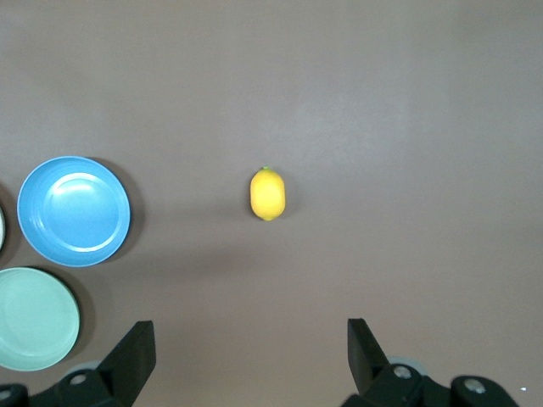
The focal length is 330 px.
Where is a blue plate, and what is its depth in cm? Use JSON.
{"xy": [72, 203], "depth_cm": 59.8}
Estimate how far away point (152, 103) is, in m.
0.586
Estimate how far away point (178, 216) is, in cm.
60.8
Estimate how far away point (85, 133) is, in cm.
59.2
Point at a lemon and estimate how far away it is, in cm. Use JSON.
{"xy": [266, 182], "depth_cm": 54.1}
